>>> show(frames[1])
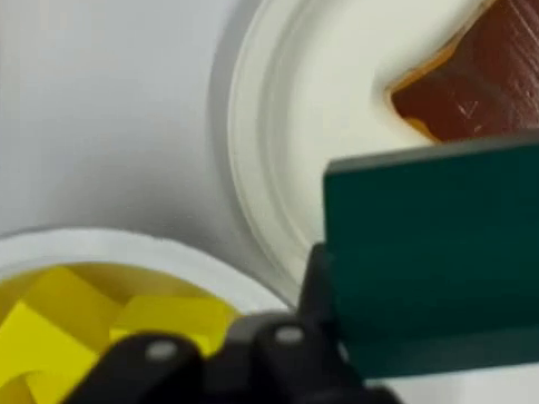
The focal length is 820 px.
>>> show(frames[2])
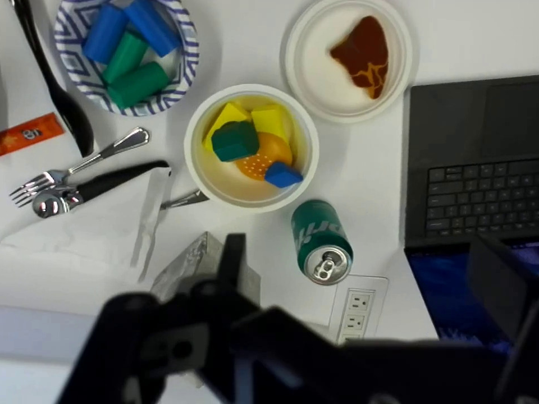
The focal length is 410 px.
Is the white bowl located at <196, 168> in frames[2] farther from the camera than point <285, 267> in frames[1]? Yes.
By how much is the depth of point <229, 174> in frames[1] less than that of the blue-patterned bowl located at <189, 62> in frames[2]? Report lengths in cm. 17.5 centimeters.
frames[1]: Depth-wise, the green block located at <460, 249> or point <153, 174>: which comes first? The green block located at <460, 249>.
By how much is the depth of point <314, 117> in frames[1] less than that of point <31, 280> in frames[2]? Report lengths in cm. 33.5 centimeters.
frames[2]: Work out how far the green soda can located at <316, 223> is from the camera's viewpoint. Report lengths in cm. 50.8 centimeters.
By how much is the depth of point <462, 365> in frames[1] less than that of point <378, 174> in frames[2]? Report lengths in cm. 41.8 centimeters.
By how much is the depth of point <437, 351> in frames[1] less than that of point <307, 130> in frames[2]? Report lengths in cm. 33.6 centimeters.
